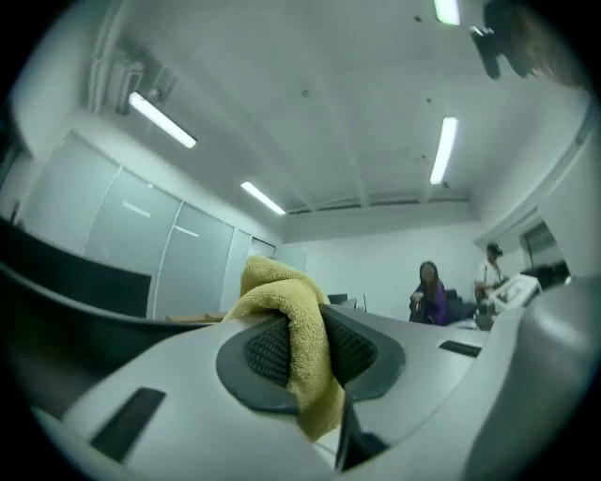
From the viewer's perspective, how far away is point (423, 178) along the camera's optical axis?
2.328m

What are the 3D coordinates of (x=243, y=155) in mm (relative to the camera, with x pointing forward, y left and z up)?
(2571, 1170, 1685)

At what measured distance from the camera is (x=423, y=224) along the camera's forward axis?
2.607m

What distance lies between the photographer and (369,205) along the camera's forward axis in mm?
3429

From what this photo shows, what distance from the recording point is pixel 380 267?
281.7cm

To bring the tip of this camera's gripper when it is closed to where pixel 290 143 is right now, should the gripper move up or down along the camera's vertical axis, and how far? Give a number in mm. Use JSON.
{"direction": "up", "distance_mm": 1747}

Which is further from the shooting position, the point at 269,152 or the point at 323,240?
the point at 323,240

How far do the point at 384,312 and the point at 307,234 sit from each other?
8.921 feet

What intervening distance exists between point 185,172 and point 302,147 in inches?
85.11

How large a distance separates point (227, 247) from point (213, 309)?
1.239 metres

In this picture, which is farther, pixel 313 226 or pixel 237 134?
pixel 313 226

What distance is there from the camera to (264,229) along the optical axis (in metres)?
3.691

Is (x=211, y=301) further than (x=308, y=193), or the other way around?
(x=308, y=193)

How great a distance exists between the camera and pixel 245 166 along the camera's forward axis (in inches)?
112.94

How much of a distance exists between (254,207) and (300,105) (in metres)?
2.426

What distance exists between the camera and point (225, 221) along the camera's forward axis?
2.702m

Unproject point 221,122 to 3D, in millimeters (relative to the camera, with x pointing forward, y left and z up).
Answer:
(1861, 1372, 1985)

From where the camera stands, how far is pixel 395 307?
239.8cm

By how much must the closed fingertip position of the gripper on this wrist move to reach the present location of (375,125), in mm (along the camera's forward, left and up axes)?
(1537, -1105, 1726)

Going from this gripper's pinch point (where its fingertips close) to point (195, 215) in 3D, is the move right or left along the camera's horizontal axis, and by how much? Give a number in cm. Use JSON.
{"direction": "left", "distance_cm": 186.2}

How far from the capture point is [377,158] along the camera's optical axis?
220.1 centimetres

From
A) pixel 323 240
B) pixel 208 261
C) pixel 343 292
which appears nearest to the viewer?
pixel 208 261

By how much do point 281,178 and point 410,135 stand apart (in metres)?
2.710

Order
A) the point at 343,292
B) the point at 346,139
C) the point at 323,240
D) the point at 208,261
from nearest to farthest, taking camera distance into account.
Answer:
the point at 346,139 < the point at 208,261 < the point at 343,292 < the point at 323,240

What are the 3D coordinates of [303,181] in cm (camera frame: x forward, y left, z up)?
(322.0, -7.5, 131.3)

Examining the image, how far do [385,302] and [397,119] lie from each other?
3.265 meters

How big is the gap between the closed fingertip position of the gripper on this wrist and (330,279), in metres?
3.361
